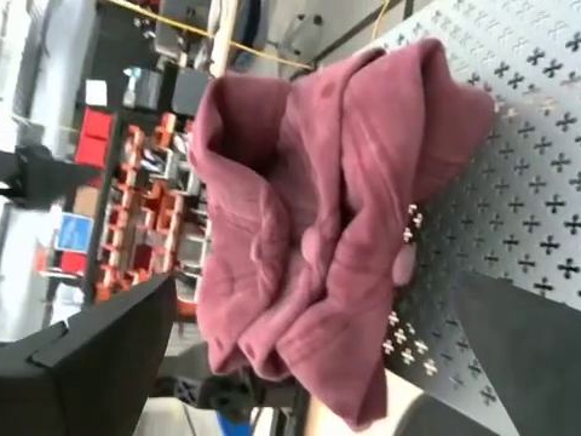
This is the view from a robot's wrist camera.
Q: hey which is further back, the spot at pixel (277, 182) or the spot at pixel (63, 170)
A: the spot at pixel (63, 170)
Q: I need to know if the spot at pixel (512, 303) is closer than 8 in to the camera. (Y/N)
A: Y
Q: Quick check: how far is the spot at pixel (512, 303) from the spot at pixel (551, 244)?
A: 3.2 in
